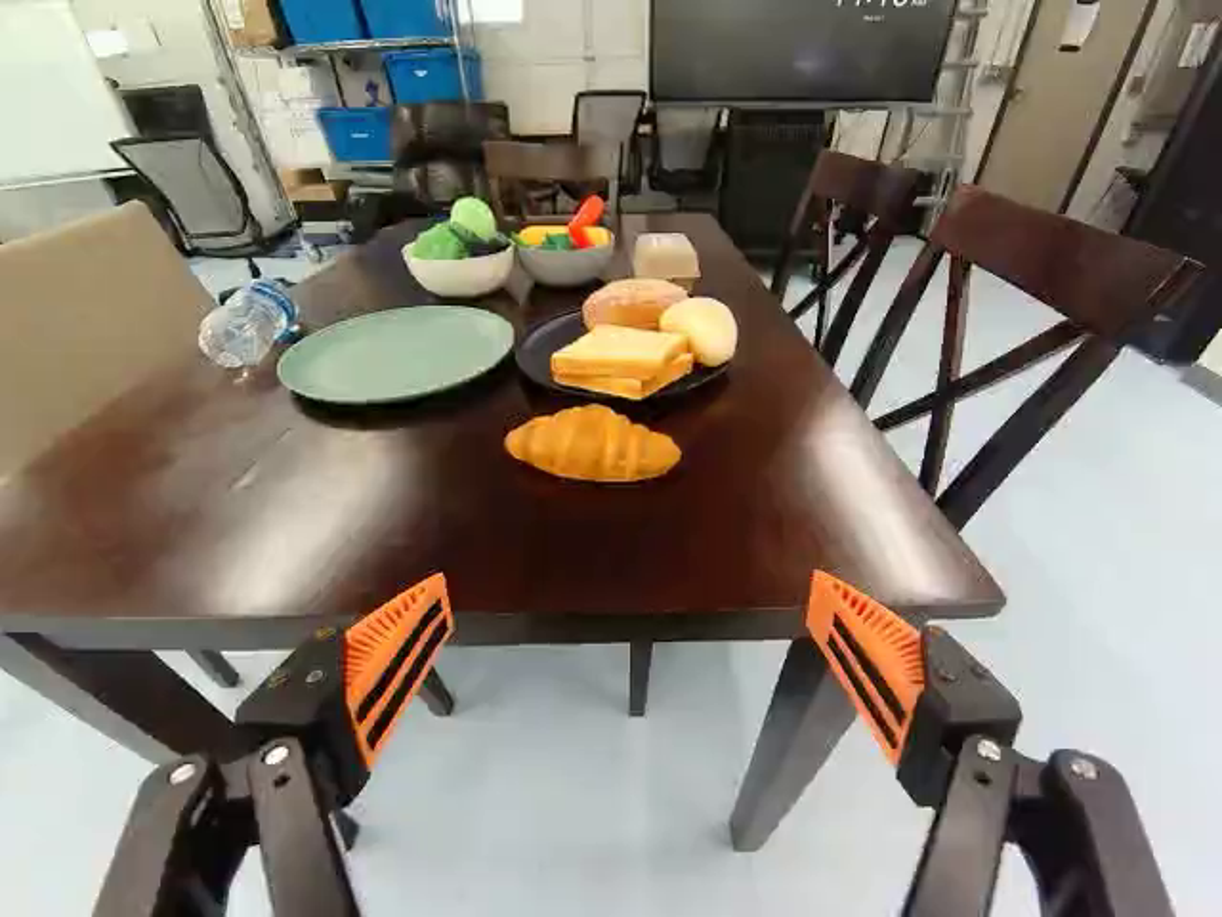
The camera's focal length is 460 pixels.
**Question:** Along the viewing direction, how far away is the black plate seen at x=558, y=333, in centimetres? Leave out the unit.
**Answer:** 58.0

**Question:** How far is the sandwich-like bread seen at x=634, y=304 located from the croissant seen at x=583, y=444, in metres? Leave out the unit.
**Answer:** 0.276

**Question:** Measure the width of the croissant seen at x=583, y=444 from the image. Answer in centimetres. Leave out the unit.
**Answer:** 6.0

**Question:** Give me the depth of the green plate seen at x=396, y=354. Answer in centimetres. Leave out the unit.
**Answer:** 52.9

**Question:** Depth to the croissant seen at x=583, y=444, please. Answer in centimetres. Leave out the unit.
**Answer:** 35.1

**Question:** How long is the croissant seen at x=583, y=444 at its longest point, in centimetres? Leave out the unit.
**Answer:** 13.9

